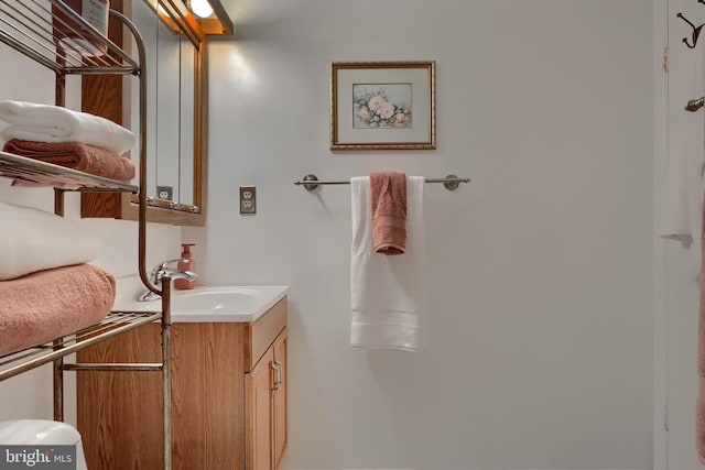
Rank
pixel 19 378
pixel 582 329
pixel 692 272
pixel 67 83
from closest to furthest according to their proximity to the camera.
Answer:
pixel 19 378 < pixel 67 83 < pixel 692 272 < pixel 582 329

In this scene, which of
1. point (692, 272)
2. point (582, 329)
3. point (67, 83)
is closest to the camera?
point (67, 83)

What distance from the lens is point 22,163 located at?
1.90 feet

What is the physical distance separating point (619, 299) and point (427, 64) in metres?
1.31

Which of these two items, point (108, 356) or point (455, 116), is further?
point (455, 116)

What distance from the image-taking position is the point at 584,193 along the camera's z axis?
187cm

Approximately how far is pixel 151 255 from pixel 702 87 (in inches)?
74.6

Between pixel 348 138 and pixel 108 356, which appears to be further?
pixel 348 138

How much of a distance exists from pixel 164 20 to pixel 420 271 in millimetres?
1328

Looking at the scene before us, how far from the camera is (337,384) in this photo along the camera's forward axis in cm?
188

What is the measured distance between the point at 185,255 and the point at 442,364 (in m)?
1.17

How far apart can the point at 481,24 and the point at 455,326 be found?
131 centimetres

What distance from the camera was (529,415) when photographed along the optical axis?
1860 mm

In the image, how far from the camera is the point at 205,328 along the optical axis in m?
1.21

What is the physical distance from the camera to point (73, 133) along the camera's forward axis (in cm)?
75

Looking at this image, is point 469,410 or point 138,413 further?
point 469,410

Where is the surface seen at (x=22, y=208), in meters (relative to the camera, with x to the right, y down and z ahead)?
(-0.52, -0.04, 0.68)

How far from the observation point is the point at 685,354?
5.18 feet

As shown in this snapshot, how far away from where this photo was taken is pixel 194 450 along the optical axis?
1.22 metres

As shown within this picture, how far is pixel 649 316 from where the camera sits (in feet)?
6.10

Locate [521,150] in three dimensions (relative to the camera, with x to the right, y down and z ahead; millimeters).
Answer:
(731, -366, 1869)

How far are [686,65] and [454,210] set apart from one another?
982 mm

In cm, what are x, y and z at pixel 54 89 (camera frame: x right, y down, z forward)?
(-75, -37, 110)
